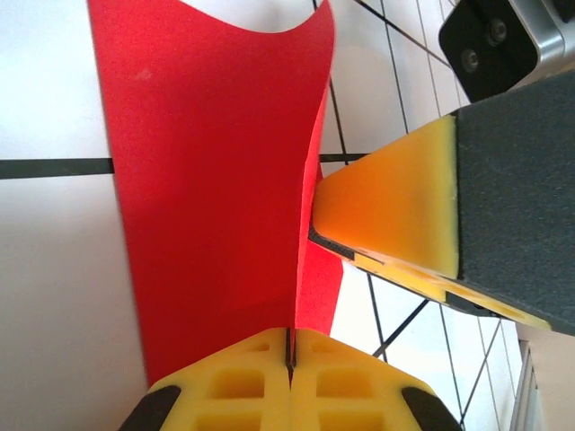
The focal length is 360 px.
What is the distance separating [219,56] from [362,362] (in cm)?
10.4

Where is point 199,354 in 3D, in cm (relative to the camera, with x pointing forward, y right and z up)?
(9.8, -2.4, -3.8)

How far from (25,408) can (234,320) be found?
0.173 feet

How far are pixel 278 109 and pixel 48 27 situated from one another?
74 mm

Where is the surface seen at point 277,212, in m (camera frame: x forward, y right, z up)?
(0.123, -0.003, 0.002)

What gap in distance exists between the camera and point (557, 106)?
0.236ft

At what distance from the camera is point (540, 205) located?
2.76 inches

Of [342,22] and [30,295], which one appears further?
[342,22]

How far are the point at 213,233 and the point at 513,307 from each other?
0.08 meters

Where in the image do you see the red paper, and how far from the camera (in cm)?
(216, 197), 10.9 cm

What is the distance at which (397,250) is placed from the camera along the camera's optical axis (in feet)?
0.26

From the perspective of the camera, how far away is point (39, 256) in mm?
74

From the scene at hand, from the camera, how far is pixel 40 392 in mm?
71

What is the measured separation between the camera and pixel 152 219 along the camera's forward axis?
9.4 cm

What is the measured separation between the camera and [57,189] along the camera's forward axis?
7.8cm

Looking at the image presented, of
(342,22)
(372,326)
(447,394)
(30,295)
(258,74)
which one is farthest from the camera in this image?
(447,394)

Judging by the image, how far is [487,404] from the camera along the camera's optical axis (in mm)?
324

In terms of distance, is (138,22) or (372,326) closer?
(138,22)
